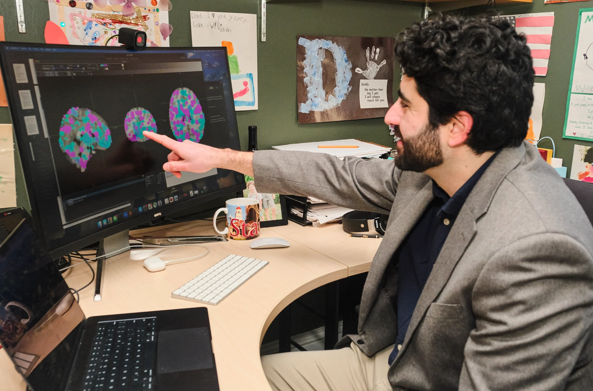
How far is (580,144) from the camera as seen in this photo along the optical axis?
6.44ft

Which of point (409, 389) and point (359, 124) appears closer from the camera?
point (409, 389)

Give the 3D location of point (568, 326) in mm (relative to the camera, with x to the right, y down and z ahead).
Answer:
(429, 207, 764)

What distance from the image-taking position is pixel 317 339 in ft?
7.50

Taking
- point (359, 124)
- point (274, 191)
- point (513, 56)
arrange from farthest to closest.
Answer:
point (359, 124) > point (274, 191) > point (513, 56)

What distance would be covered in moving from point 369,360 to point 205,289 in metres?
0.46

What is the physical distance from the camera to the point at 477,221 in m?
0.91

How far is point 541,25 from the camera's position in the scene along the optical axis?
2011mm

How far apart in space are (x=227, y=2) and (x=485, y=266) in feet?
4.24

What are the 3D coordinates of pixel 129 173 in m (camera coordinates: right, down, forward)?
(-0.43, -0.06, 1.24)

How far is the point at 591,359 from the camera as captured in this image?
872 mm

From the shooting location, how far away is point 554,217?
0.81 m

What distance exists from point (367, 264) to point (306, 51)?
944 millimetres

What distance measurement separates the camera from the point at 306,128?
6.49 ft

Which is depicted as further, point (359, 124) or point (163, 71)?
point (359, 124)

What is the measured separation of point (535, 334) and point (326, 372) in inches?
23.5

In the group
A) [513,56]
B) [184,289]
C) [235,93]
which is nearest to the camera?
[513,56]

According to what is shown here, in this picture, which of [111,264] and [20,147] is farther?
[111,264]

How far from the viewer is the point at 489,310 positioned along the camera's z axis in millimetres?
808

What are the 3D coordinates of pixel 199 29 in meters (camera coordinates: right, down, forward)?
(-0.33, -0.56, 1.63)

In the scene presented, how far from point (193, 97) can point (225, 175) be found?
0.26 metres

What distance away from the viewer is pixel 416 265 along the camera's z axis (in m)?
1.14

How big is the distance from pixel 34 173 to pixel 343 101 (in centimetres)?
133
